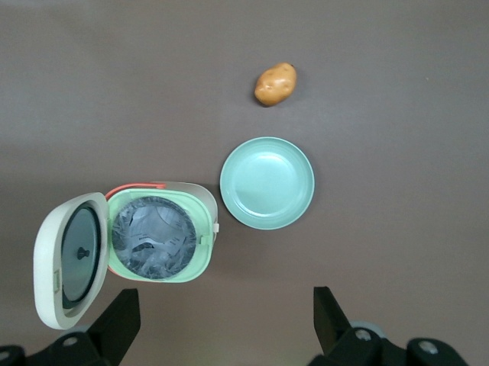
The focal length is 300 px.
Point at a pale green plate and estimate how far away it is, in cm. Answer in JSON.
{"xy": [267, 182], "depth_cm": 64.5}
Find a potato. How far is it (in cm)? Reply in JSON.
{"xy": [275, 84], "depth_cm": 57.2}
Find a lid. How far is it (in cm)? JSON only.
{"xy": [70, 260], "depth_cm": 35.7}
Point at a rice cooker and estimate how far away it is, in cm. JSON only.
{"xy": [160, 238], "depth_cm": 47.4}
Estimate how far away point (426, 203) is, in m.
0.653
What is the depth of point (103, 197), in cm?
44.2
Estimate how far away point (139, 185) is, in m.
0.507
